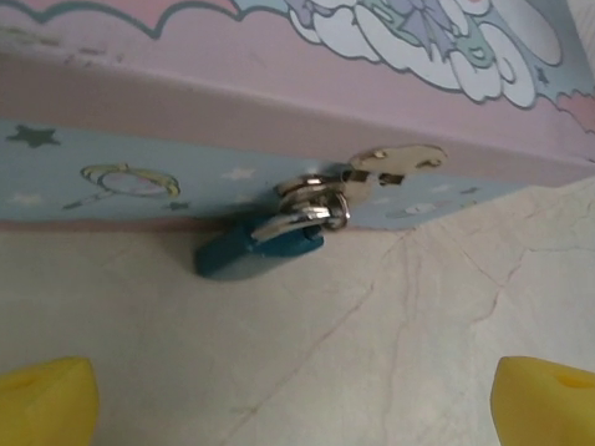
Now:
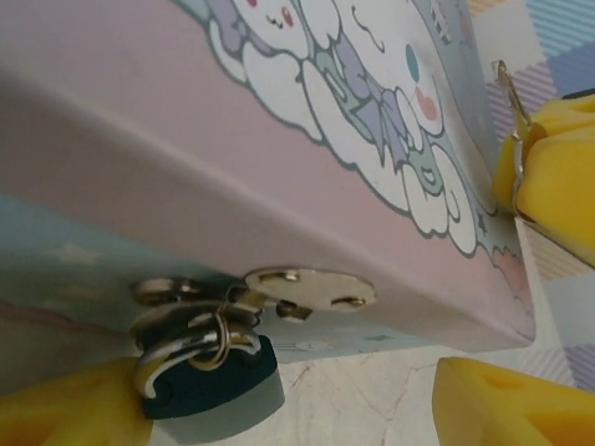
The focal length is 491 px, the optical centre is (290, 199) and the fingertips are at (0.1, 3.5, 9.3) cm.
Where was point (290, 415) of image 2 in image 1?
[399, 260]
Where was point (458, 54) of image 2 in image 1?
out of view
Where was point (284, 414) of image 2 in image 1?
[393, 258]
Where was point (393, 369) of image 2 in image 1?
[505, 245]
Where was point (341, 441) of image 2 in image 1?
[450, 291]
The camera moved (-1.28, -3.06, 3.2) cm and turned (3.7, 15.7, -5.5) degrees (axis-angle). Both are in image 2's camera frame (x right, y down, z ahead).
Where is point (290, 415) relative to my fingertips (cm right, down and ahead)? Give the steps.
Same point in image 1: (399, 260)
Lens distortion: small
Without the rotation = (399, 260) rotated by (-3.7, -15.7, 5.5) degrees = (255, 295)
Disparity in y = 295 − 415 = -120 px
Pixels from centre = 295 − 199 = 96 px
Depth = (focal length × move down − pixels from centre × move ahead) ÷ disparity = (491 × (-3.06) − 96 × 3.2) ÷ (-120) = (-1502.46 − 307.2) ÷ (-120) = -1809.66 ÷ (-120) = 15.1 cm
Right of the camera = (x − centre x) × depth ÷ focal length = (290 − 290) × 15.1 ÷ 491 = 0.0 cm
Down from the camera = (y − centre y) × depth ÷ focal length = (415 − 199) × 15.1 ÷ 491 = 6.6 cm
From the fingertips = (right, down, depth) − fingertips = (0.0, 6.6, 15.1) − (0.1, 3.5, 9.3) = (-0.1, 3.1, 5.8) cm
Between the fingers? no
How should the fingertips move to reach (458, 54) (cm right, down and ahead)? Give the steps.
Same point in image 1: out of view, so can't triangulate
Depth ≈ 12.7 cm
Right of the camera = (x − centre x) × depth ÷ focal length = (458 − 290) × 12.7 ÷ 491 = 4.3 cm
Down from the camera = (y − centre y) × depth ÷ focal length = (54 − 199) × 12.7 ÷ 491 = -3.8 cm
From the fingertips = (right, down, depth) − fingertips = (4.3, -3.8, 12.7) − (0.1, 3.5, 9.3) = (4.2, -7.3, 3.4) cm
Between the fingers? no
